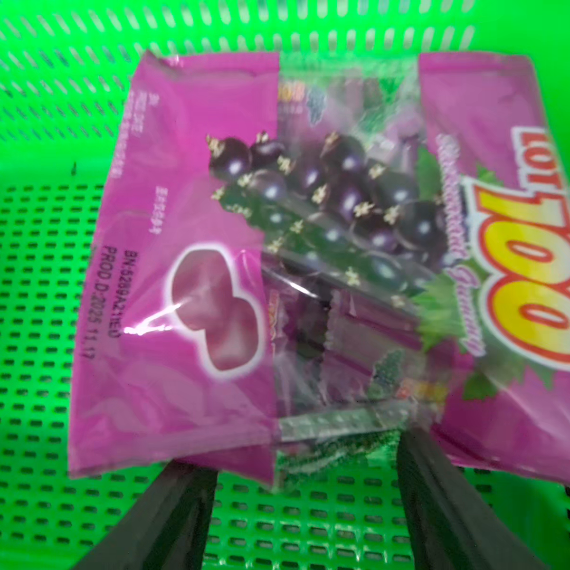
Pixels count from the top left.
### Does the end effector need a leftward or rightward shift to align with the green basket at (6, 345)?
Left

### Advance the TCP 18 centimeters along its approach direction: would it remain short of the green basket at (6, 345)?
No

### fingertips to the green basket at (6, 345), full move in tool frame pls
Left by 16.6 centimeters, down by 2.1 centimeters and forward by 7.6 centimeters

